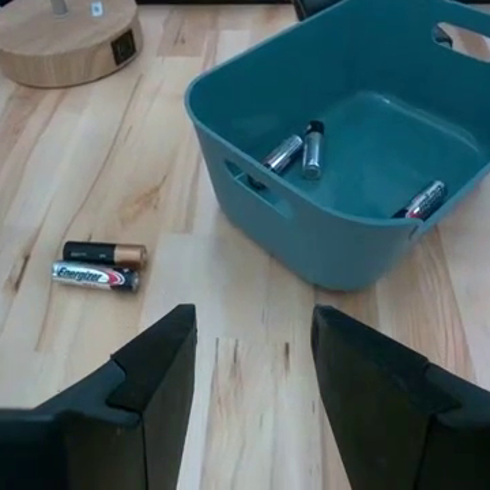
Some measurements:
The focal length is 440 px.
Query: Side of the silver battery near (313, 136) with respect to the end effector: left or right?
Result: right
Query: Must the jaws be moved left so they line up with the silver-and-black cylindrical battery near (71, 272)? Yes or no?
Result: yes
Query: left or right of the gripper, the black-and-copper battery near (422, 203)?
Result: right
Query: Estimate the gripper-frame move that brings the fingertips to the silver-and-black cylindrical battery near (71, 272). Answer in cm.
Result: 9.4 cm left, 4.4 cm down and 13.6 cm forward
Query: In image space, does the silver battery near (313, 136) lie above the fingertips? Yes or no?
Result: yes
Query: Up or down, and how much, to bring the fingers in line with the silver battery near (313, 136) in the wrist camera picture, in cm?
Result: 2.4 cm up
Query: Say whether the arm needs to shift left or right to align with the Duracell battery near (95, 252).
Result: left
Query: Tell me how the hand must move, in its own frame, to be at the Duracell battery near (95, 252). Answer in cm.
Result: 8.1 cm left, 3.5 cm down and 14.5 cm forward
